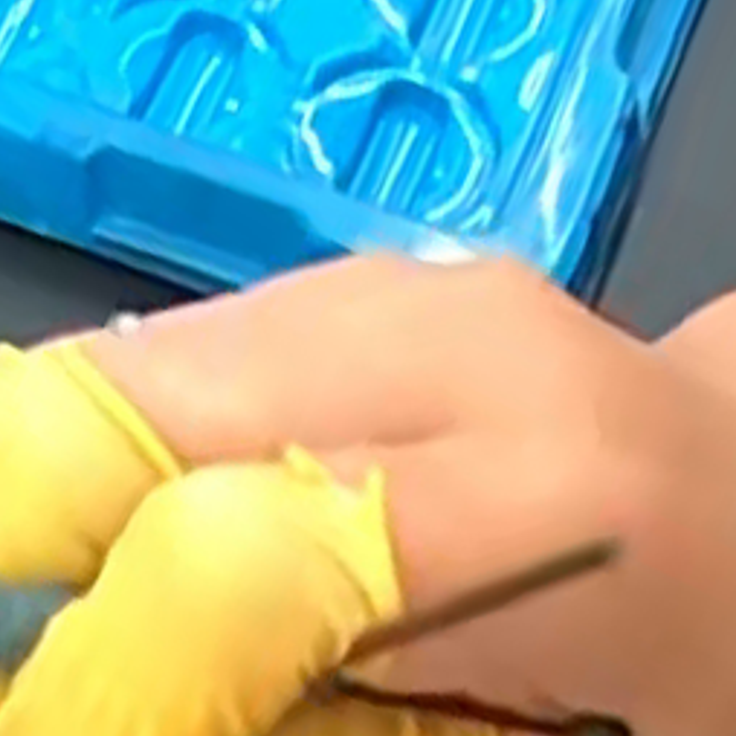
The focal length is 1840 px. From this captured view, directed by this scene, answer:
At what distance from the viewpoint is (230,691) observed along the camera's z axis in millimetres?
148

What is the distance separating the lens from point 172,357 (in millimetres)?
169

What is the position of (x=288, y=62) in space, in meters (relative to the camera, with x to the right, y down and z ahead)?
(-0.014, -0.055, 0.330)

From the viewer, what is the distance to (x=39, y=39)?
0.330 metres

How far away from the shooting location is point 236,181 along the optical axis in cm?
30.1

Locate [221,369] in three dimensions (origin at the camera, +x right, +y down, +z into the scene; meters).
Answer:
(-0.013, 0.000, 0.170)

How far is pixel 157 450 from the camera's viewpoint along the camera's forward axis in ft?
0.539

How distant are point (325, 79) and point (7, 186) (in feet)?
0.199

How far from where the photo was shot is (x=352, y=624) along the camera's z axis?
14.9 centimetres

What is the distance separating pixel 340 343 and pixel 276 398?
0.010 meters

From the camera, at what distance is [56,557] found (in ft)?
0.538

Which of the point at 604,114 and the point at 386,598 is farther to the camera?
the point at 604,114

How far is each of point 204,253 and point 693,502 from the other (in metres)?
0.143

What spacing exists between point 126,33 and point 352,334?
16.7 cm

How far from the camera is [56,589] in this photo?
0.542 feet

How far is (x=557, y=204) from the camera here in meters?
0.297

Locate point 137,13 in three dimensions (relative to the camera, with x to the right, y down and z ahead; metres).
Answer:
(-0.042, -0.065, 0.331)

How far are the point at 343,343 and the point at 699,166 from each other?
288mm

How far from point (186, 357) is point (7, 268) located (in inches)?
6.23
